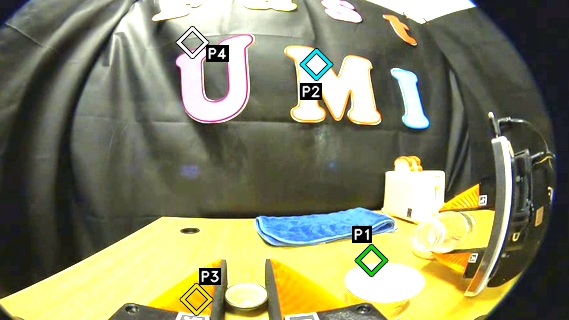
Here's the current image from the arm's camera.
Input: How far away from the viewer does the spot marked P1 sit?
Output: Approx. 31.0 cm.
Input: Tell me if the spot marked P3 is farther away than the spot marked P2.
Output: No.
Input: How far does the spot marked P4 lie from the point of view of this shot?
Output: Approx. 58.7 cm.
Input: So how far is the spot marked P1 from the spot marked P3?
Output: Approx. 33.9 cm.
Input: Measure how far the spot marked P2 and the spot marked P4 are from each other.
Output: Approx. 45.0 cm.
